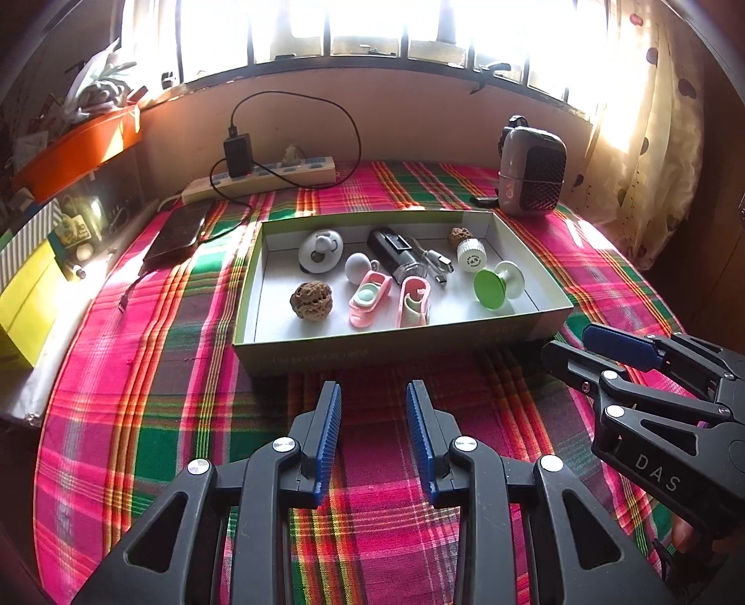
Prompt: Which way would you flick the white round gadget, right or left from the camera's view, to shrink its gap to the white cap at column 471, row 255?
A) right B) left
Response: A

Prompt: Viewing this photo upside down, on which side of the white ball does the green-and-white spool appear: left or right?
A) right B) left
Response: B

Prompt: Would denying that the green-and-white spool is to the right of the brown walnut be a mistake?
A) yes B) no
Response: A

Prompt: Hauling the white round gadget over to the white cap at column 471, row 255, which side of the white round gadget is the leading side, right or left?
A) right B) left
Response: A

